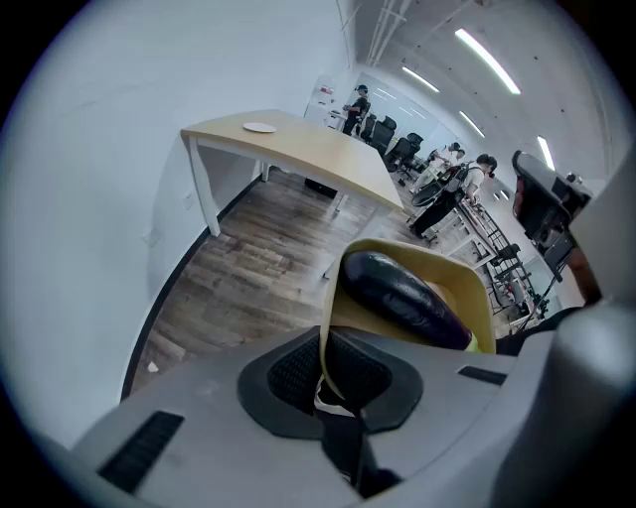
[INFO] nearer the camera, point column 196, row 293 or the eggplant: eggplant
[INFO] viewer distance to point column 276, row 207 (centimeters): 132.7
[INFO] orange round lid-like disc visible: No
